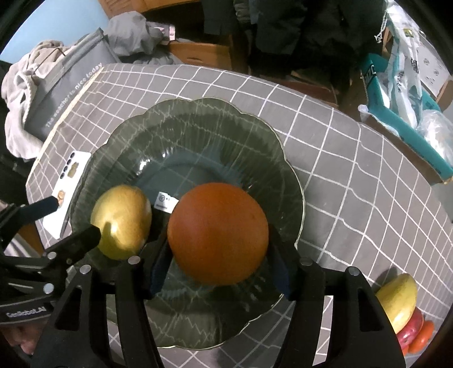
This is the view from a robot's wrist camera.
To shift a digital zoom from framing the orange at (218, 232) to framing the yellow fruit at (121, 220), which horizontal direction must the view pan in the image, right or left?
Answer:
left
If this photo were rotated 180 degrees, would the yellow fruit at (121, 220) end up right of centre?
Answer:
yes
